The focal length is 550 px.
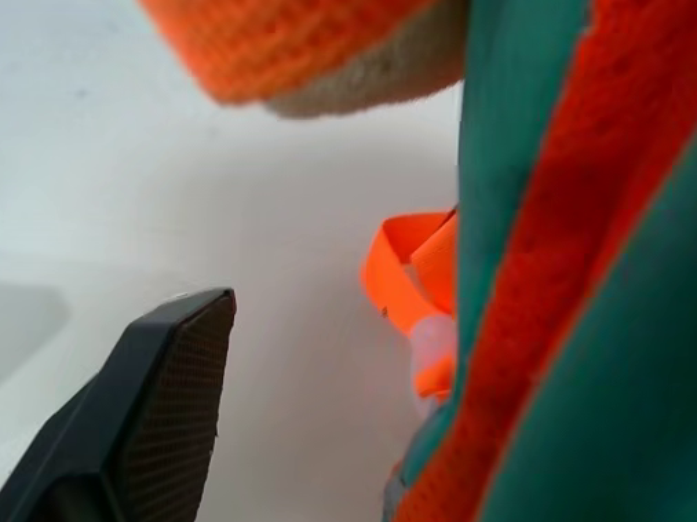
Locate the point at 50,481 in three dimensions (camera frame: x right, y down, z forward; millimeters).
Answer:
(-32, 23, 57)

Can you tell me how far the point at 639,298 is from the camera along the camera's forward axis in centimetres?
5.2

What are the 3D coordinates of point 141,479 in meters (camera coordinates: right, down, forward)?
(-0.024, 0.026, 0.063)

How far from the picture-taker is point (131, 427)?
62 mm

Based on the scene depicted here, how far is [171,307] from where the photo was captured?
0.288ft

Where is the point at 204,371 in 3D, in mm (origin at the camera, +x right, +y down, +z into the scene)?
(-22, 17, 84)

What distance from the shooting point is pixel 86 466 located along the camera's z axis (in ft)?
0.189

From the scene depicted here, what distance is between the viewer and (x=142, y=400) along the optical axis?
0.065 m

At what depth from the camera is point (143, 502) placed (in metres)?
0.063

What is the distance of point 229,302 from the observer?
9.9cm

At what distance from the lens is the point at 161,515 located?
67mm

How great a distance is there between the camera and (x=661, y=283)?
50 millimetres
